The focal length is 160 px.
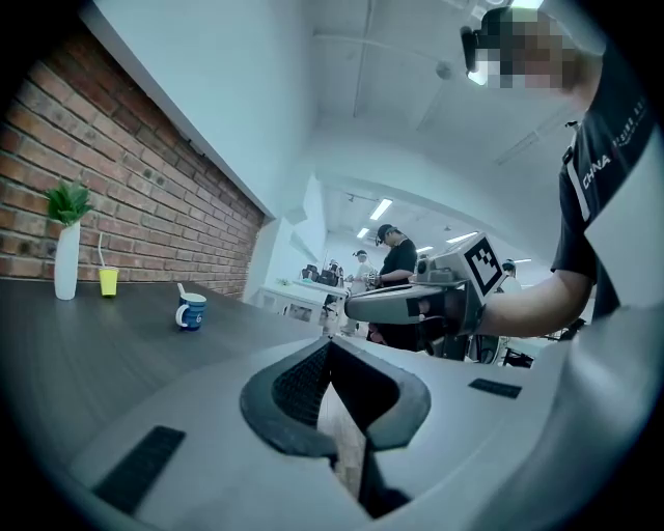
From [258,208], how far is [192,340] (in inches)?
51.95

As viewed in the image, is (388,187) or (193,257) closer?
(193,257)

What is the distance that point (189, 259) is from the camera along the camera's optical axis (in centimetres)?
71.7

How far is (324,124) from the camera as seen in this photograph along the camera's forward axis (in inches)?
67.64

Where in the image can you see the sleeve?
(574, 241)

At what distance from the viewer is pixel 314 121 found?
5.468 feet

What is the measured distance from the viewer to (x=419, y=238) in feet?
15.079

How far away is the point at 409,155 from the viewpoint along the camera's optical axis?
5.490ft

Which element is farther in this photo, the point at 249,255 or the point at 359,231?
the point at 359,231

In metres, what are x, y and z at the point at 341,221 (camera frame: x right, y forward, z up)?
(0.340, 4.591, 1.191)

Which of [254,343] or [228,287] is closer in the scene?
[254,343]

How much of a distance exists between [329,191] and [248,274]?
3.058m

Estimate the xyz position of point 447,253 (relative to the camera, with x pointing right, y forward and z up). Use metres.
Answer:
(0.138, 0.159, 0.009)

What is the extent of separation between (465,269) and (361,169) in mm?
1875

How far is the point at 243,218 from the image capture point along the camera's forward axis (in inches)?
46.25

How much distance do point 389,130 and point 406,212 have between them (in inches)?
97.22

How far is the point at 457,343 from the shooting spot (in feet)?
0.468

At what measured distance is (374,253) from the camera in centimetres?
465.8
